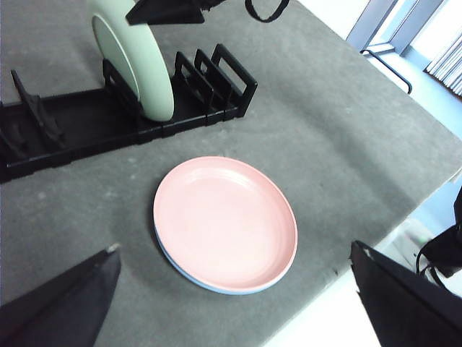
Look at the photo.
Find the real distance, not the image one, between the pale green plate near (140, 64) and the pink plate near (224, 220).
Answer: 9.1 inches
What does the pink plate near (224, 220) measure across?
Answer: 8.0 inches
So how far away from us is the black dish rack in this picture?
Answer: 18.8 inches
